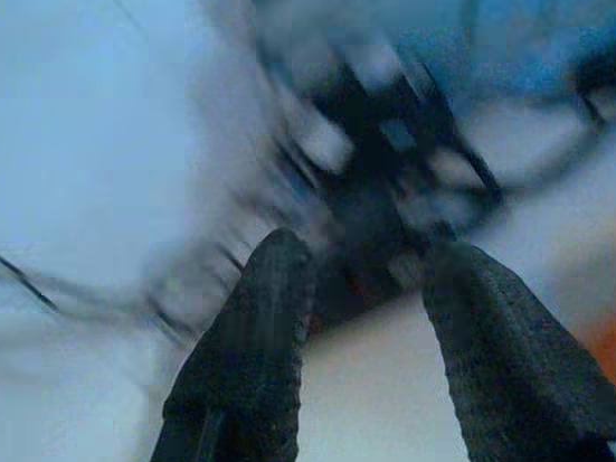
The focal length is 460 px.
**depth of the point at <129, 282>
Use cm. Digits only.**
44.8

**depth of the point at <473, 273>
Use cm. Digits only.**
7.8

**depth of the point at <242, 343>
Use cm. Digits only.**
6.7

